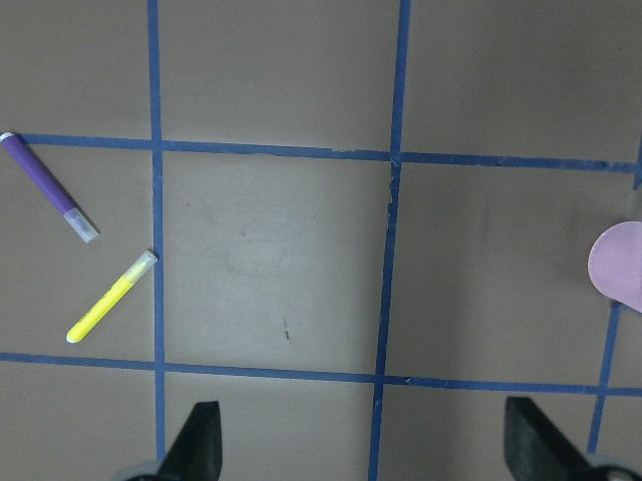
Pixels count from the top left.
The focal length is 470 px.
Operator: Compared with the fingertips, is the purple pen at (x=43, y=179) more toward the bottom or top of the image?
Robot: top
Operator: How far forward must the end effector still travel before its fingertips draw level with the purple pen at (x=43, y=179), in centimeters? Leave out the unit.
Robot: 31.8
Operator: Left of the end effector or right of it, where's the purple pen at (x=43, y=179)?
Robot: left
